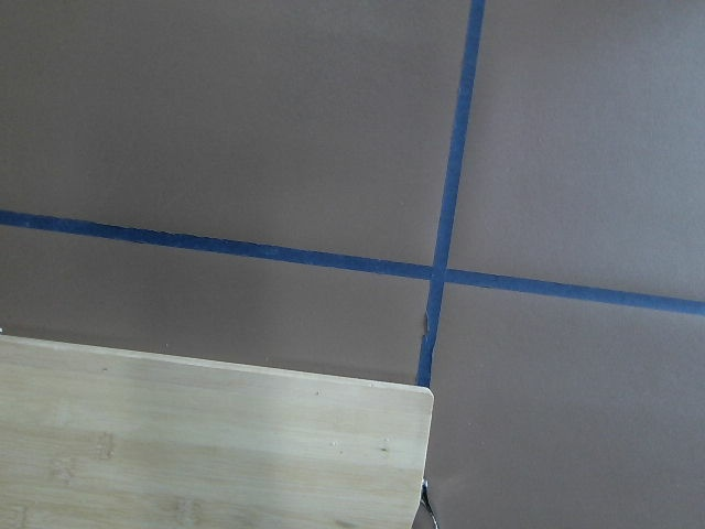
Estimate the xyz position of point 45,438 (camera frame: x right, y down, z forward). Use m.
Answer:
(-0.205, 0.116, 0.337)

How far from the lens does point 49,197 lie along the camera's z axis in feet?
1.146

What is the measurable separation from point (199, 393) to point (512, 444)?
225mm

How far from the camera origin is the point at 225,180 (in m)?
0.355

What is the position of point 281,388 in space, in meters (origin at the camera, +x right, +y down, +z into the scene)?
(-0.049, 0.085, 0.346)

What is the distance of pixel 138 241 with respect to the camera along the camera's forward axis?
35.3 centimetres

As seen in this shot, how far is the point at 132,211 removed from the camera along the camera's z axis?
0.352 meters

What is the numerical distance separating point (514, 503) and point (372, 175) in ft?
0.849

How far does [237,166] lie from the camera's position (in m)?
0.355

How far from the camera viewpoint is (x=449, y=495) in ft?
1.206

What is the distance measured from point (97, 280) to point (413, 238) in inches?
8.74

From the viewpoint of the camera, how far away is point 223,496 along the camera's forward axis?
1.131 ft

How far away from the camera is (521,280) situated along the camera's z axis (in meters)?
0.368

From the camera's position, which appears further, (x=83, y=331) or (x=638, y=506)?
(x=638, y=506)

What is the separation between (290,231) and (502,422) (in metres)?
0.206

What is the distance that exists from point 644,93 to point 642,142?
36mm

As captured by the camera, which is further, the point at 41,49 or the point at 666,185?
the point at 666,185

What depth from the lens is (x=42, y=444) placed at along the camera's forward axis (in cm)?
33.7

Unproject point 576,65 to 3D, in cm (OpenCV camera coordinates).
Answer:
(16.0, -14.2, 36.6)

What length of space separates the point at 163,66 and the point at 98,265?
0.144 meters
